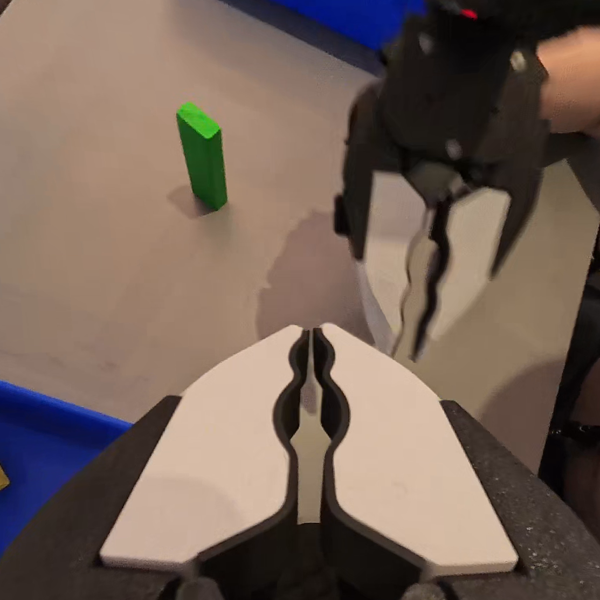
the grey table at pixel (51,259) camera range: 359 mm
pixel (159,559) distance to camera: 59 mm
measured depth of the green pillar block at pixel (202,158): 329 mm
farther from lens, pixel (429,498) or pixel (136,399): pixel (136,399)
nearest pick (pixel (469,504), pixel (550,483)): pixel (469,504)
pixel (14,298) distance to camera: 345 mm
